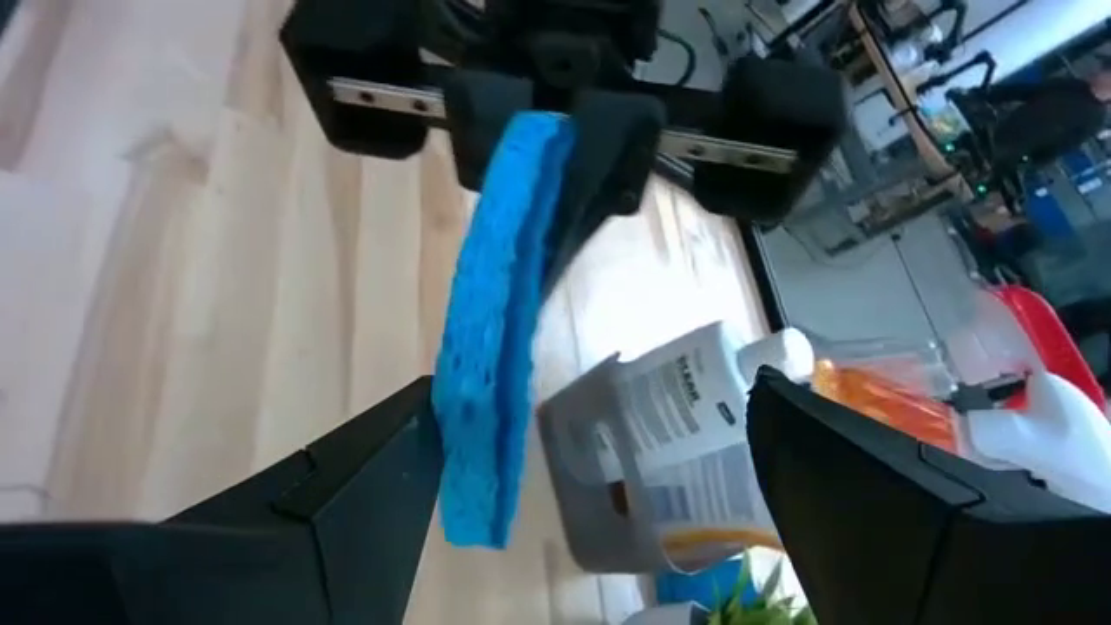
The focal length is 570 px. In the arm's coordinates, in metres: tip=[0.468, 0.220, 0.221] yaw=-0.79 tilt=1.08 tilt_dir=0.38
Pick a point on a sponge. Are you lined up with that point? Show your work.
Sponge: pixel (492, 330)
Going straight down, the gripper lands at: (287, 570)
Offset right in the image ≈ -0.024 m, after correcting for the viewing angle (in raw pixels, the point is right of the landing spot)
Offset up in the image ≈ 0.010 m
Image right, in the arm's axes = (cos(yaw), sin(yaw)) = (cos(-0.79), sin(-0.79)) = (0.704, -0.710)
Image up, in the arm's axes = (-sin(yaw), cos(yaw)) = (0.710, 0.704)
Move = offset right · image right + offset up · image up = -0.024 · (0.704, -0.710) + 0.010 · (0.710, 0.704) = (-0.010, 0.024) m
Goal = tip + move = (0.468, 0.220) + (-0.010, 0.024) = (0.458, 0.244) m
Distance to move = √((-0.010)² + 0.024²) = 0.026 m
Lined up (within 0.02 m)? 0.026 ≥ 0.02, so no
